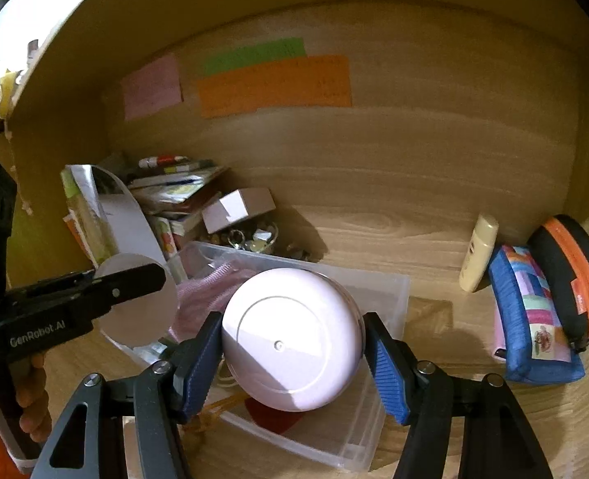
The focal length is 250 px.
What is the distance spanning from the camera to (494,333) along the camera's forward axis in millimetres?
205

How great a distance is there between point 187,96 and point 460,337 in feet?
1.526

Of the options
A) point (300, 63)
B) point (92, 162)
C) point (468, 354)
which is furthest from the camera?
point (92, 162)

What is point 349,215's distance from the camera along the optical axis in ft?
1.071

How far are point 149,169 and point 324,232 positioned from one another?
28.8cm

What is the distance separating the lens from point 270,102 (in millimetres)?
277

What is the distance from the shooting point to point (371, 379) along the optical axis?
0.652 feet

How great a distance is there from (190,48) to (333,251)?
1.195 ft

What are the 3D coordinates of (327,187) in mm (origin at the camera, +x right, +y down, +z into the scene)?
(42, -66, 317)

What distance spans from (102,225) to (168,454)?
16.00 inches

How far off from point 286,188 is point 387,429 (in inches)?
11.89

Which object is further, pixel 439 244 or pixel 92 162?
pixel 92 162

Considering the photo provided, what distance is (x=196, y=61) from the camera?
10.47 inches

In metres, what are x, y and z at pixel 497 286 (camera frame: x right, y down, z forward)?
(0.226, 0.048, 0.210)

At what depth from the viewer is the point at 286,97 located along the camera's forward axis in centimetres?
26.9

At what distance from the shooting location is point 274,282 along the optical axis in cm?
9.5

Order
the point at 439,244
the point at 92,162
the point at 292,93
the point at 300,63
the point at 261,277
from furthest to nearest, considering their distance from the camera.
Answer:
the point at 92,162, the point at 439,244, the point at 292,93, the point at 300,63, the point at 261,277

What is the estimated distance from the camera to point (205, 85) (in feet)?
0.933

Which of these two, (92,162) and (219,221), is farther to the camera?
(92,162)

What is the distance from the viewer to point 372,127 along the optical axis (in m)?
0.258

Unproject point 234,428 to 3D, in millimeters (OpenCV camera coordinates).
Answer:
(-52, 162, 169)

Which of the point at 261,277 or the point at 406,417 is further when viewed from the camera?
the point at 261,277

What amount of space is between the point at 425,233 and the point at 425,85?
0.609 ft
